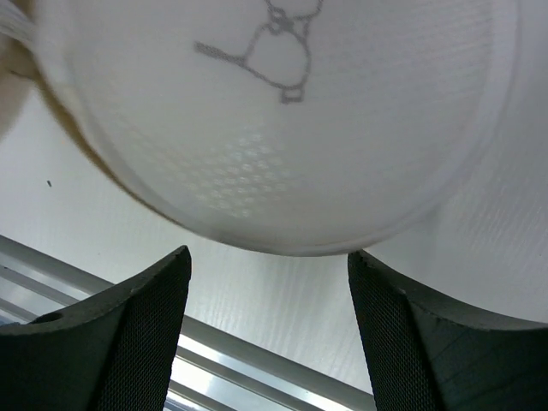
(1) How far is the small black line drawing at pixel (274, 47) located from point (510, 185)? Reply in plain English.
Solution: Straight-line distance, the small black line drawing at pixel (274, 47) to point (510, 185): 4.7 inches.
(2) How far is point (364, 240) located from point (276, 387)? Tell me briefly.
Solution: Straight-line distance, point (364, 240) to point (276, 387): 4.3 inches.
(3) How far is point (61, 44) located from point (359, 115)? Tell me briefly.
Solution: Straight-line distance, point (61, 44) to point (359, 115): 6.3 inches.
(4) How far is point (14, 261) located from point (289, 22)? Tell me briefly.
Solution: Straight-line distance, point (14, 261) to point (289, 22): 9.8 inches.
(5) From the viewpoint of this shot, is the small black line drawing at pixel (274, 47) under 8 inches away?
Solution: Yes
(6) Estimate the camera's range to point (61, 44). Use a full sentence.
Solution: Looking through the camera, point (61, 44) is about 7.0 inches away.
